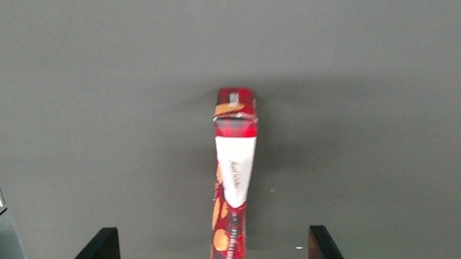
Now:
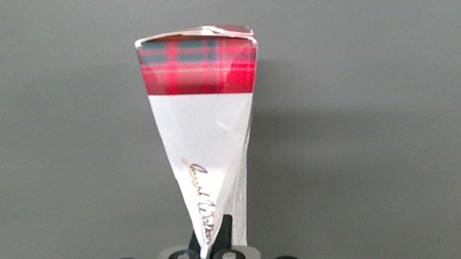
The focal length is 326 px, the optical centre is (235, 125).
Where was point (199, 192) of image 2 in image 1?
moved
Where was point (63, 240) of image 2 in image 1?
hidden
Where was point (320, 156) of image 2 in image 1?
out of view
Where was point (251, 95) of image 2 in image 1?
moved
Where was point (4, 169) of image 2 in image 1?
[192, 65]
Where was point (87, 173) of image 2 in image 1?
[262, 67]
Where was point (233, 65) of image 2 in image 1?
moved
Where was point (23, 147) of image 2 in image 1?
[210, 44]
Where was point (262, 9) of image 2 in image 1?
out of view
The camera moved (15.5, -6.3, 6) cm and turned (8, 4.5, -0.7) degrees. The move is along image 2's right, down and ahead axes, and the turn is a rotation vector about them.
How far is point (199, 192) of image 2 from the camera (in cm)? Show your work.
Same point in image 1: it moved, so can't triangulate
Depth by eye ≈ 12.8 cm
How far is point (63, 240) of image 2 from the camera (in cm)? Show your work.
Same point in image 1: hidden, so can't triangulate
Depth by eye ≈ 35.1 cm
